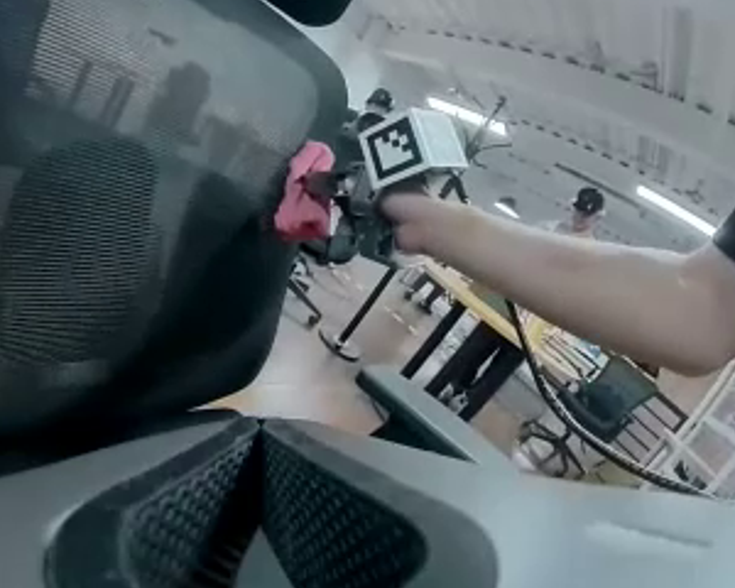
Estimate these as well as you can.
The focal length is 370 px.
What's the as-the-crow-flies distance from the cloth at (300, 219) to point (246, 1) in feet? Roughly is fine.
1 foot

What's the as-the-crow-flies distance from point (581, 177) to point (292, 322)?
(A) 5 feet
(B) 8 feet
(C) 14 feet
C

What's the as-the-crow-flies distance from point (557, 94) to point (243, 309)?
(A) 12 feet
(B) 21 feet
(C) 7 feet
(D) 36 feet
A

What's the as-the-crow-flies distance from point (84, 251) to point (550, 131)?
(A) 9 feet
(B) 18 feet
B

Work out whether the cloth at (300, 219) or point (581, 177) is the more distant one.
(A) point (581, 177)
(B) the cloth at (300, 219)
A

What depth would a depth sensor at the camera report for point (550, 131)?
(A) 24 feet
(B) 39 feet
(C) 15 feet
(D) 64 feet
C

